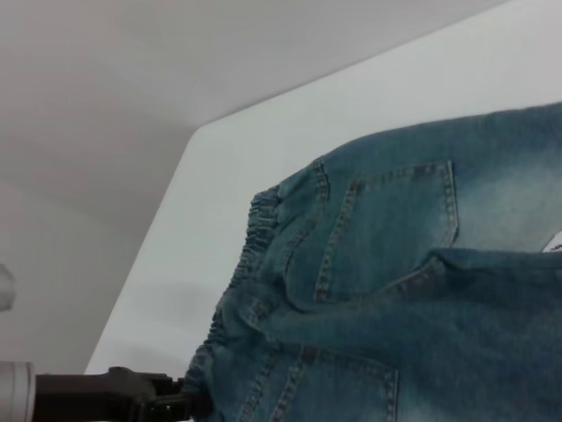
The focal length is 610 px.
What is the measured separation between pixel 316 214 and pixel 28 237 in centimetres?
84.5

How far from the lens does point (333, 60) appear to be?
0.66 metres

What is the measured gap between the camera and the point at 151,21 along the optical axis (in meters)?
0.69

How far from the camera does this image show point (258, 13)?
625 mm

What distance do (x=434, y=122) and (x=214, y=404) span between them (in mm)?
283

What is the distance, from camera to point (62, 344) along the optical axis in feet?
4.12

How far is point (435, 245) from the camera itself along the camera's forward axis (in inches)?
17.04

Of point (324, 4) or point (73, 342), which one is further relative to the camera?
point (73, 342)

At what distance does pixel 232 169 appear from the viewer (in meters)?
0.78

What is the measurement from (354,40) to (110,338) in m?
0.52

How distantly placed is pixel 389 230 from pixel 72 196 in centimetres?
95.0

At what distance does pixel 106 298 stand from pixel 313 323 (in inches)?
36.85

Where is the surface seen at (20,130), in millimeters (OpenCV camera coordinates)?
(-435, -135, 1042)

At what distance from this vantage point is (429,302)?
39.1 cm

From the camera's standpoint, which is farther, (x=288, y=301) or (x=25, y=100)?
(x=25, y=100)

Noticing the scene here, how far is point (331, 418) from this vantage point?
42.6cm

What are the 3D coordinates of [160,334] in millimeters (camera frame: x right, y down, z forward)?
(-144, 147, 734)

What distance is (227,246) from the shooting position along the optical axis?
2.286ft

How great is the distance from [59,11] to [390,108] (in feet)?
1.34

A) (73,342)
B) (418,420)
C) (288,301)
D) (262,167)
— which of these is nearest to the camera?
(418,420)

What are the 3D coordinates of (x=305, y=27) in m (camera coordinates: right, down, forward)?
(0.025, -0.185, 0.625)

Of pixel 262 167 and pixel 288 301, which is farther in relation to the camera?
pixel 262 167

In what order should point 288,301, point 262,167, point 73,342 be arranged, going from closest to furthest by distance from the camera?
point 288,301
point 262,167
point 73,342
